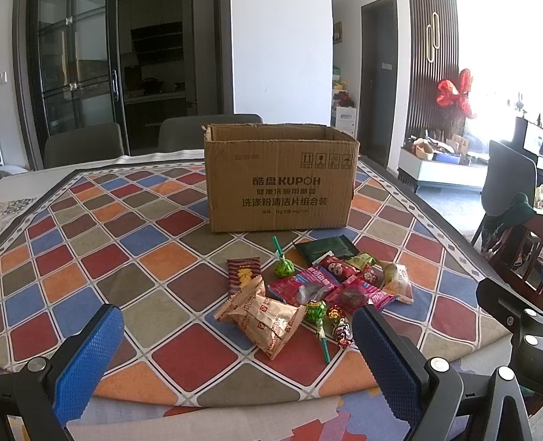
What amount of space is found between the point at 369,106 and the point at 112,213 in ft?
12.079

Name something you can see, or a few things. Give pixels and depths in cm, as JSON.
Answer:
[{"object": "tan biscuit packet", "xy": [268, 320], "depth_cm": 25.5}, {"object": "snacks", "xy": [313, 295], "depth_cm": 31.1}, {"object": "bench", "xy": [16, 273], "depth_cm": 30.6}, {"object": "open cardboard box", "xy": [280, 192], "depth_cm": 41.1}]

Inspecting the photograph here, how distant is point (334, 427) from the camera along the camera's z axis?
181 mm

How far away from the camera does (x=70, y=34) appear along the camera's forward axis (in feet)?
3.779

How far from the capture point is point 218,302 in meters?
0.312

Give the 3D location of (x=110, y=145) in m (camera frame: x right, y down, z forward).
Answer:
(-0.608, -0.295, 0.907)

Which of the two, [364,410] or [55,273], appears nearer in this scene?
[364,410]

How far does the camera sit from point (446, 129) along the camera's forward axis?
2394mm

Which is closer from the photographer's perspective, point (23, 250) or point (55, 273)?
point (55, 273)

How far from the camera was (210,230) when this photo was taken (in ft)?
1.462

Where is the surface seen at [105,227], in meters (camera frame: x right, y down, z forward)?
(-0.302, 0.011, 0.442)

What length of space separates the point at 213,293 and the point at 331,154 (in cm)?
25.2

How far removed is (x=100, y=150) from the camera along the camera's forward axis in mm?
896

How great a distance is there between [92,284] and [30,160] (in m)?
1.923

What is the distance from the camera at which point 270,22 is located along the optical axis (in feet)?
4.205

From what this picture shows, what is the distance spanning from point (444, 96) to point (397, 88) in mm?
514

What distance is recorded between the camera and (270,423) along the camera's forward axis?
185mm

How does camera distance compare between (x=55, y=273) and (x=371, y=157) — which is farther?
(x=371, y=157)
